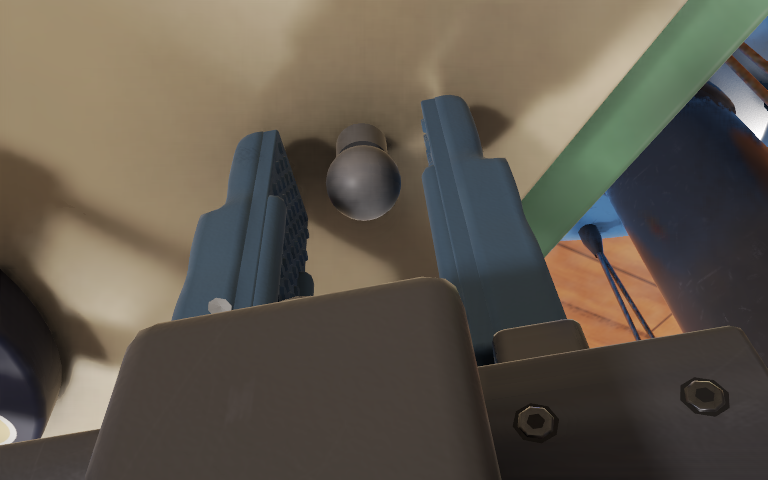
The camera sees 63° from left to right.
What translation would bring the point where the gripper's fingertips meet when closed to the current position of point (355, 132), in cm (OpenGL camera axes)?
(-0.1, 0.7, 0.0)

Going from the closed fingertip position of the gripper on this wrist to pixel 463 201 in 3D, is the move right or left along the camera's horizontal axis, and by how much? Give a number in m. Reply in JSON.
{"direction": "right", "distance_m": 0.020}

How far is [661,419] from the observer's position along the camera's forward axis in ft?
0.214

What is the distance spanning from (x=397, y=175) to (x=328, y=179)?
0.016 m

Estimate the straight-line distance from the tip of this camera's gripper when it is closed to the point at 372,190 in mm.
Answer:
17

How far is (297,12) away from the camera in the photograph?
0.141 m

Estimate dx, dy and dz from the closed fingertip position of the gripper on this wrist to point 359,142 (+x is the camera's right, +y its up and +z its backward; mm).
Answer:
(0, 4, 3)

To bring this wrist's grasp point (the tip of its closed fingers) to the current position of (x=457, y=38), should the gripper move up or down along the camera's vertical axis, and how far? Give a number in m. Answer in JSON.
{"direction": "up", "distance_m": 0.028}

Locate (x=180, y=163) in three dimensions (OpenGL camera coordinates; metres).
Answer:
(-0.053, 0.020, -0.164)

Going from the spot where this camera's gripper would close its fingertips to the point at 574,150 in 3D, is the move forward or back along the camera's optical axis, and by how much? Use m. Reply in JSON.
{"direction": "forward", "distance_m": 0.023}

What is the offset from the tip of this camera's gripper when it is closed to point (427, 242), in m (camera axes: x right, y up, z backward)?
(0.019, -0.020, -0.030)

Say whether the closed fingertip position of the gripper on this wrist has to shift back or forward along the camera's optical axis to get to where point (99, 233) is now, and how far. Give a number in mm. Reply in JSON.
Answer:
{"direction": "forward", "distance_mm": 21}

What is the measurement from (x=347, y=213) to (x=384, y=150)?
0.78 inches

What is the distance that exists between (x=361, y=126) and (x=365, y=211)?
2.6 cm

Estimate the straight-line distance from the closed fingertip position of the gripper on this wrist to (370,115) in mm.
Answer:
12

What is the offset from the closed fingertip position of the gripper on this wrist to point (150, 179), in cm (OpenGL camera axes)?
(-5.6, -0.3, -1.0)

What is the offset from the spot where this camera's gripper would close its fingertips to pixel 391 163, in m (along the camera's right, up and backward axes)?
(0.008, -0.002, 0.010)

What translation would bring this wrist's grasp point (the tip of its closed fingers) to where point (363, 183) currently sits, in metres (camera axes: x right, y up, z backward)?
(0.001, -0.007, 0.015)

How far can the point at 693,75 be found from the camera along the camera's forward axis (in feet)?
0.547

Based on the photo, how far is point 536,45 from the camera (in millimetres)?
149
